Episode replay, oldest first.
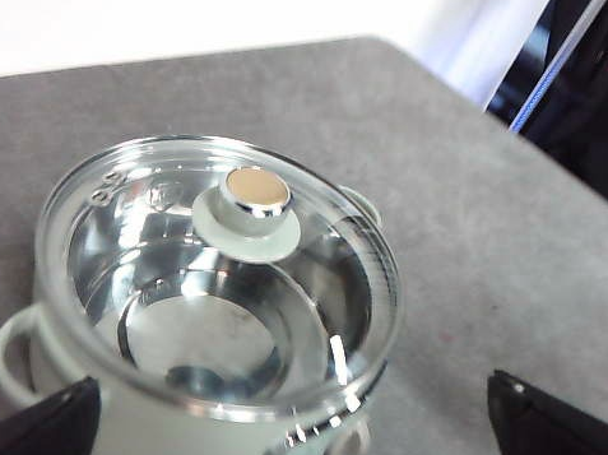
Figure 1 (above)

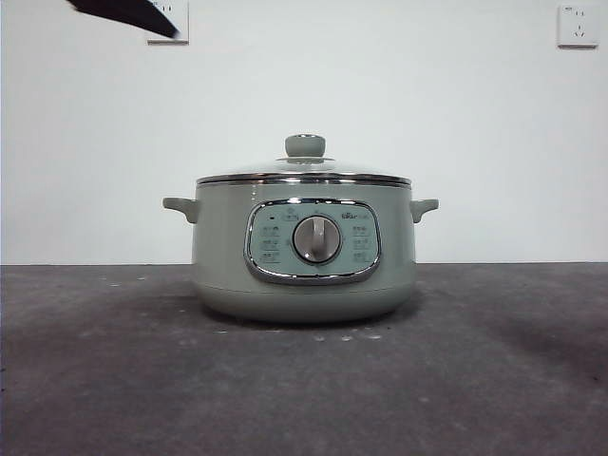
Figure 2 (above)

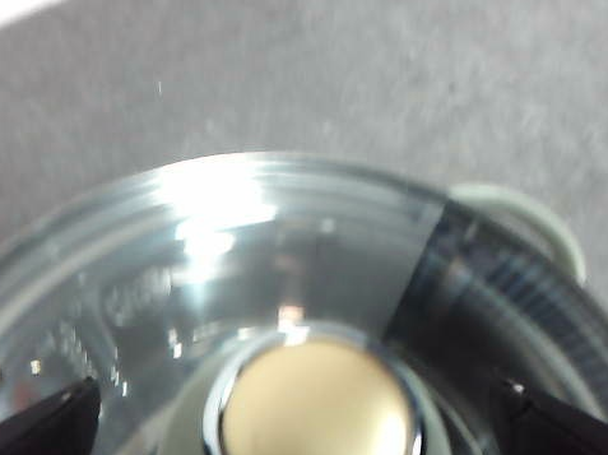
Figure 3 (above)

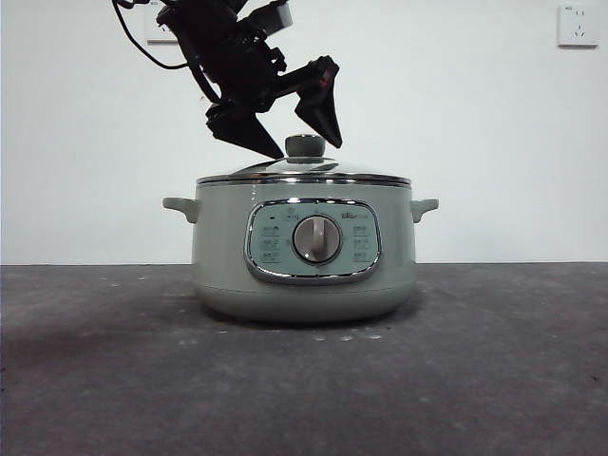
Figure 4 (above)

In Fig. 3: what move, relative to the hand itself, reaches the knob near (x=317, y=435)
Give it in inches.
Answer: 0.2 inches to the right, 0.0 inches down and 0.6 inches back, relative to the hand.
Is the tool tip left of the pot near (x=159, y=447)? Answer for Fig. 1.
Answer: nope
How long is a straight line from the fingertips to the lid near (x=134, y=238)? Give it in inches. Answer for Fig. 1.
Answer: 12.7 inches in a straight line.
